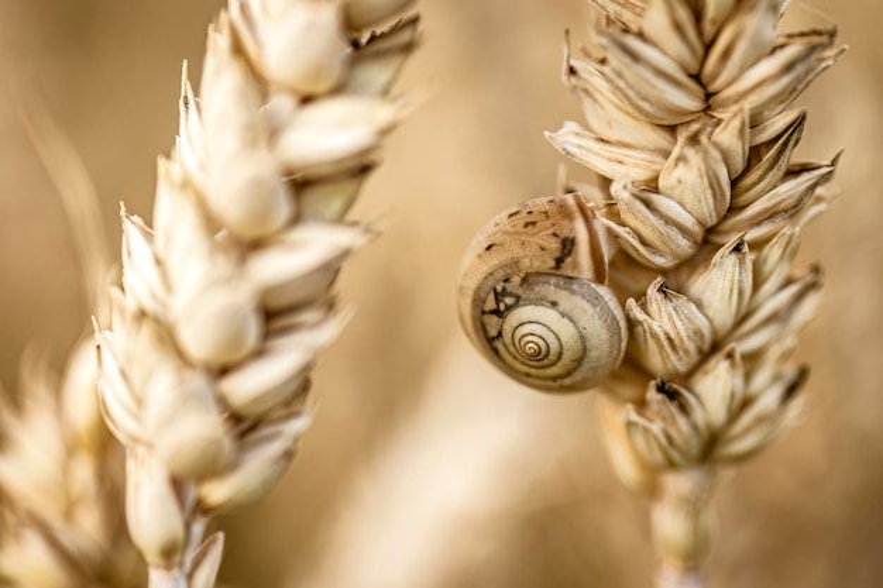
Camera-to-snail shell @ (543,295) range? No need to be exact.
=> Somewhere near 11 cm.
